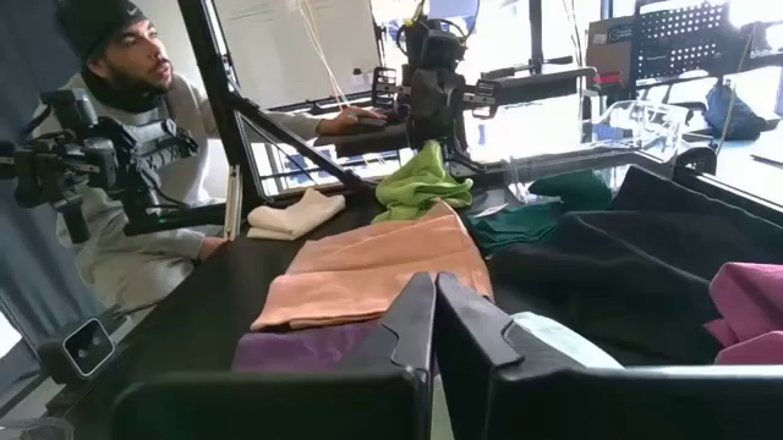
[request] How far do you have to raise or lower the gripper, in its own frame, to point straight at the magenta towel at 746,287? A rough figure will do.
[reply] down by 8 centimeters
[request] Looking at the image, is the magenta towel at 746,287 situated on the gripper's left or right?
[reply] right
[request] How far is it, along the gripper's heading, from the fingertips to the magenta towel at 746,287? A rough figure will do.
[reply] approximately 14 centimeters
